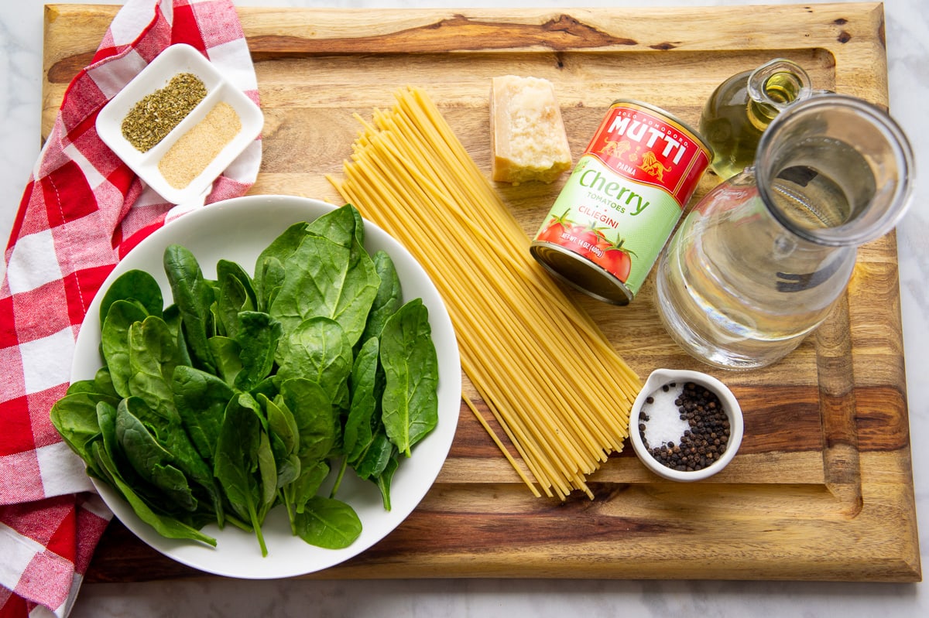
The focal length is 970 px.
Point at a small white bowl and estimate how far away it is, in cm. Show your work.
Location: (158, 151)
Opposite edges: (111, 149), (243, 93)
Size in the image = √((243 − 111)² + (149 − 93)²) = 143 px
True size ≈ 8.8 cm
Depth = focal length × true size / size in the image = 970 × 8.8 / 143 = 59.7 cm
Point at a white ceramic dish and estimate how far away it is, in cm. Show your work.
Location: (364, 496)
Opposite edges: (231, 201), (336, 563)
Size in the image = √((336 − 231)² + (563 − 201)²) = 377 px
True size ≈ 21.3 cm
Depth = focal length × true size / size in the image = 970 × 21.3 / 377 = 54.8 cm
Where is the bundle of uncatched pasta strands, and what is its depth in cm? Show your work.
Location: (493, 297)
Opposite edges: (376, 110), (599, 464)
Size in the image = √((599 − 376)² + (464 − 110)²) = 418 px
True size ≈ 25.6 cm
Depth = focal length × true size / size in the image = 970 × 25.6 / 418 = 59.4 cm
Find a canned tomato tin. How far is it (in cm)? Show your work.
Location: (622, 201)
Opposite edges: (574, 287), (670, 116)
Size in the image = √((670 − 574)² + (287 − 116)²) = 196 px
True size ≈ 11.1 cm
Depth = focal length × true size / size in the image = 970 × 11.1 / 196 = 54.9 cm
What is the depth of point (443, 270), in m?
0.594
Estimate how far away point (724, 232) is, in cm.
52.6
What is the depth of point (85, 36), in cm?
61.3
